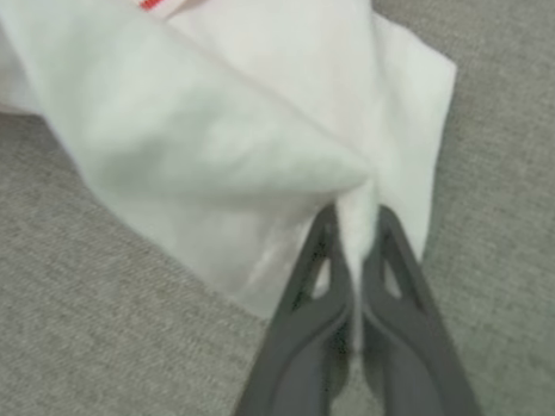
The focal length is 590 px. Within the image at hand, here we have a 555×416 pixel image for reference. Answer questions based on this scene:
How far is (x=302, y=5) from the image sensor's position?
148 millimetres

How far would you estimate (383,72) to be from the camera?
137 millimetres

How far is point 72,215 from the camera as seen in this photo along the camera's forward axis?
14.7cm

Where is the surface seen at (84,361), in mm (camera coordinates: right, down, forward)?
(-43, 35, 137)

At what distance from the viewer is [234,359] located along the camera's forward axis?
133mm

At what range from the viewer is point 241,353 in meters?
0.133

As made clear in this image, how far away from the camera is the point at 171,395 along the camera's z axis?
0.436 ft

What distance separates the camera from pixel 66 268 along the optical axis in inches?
5.65

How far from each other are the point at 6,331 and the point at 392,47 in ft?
0.376

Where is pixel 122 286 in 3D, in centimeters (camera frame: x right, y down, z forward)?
(-3.6, 1.8, 14.1)

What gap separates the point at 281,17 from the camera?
0.486 feet

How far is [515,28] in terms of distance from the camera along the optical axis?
150 mm

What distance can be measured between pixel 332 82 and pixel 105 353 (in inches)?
3.19

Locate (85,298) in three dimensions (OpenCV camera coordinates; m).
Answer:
(-0.044, 0.021, 0.141)
